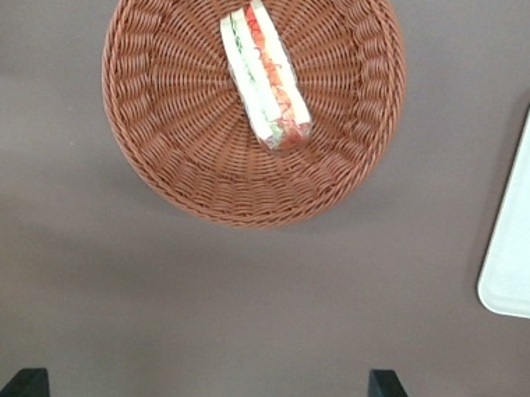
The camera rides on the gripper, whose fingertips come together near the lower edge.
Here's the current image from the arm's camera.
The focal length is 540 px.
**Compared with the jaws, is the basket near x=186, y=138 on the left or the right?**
Left.

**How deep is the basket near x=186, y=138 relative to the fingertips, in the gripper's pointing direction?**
About 432 mm.

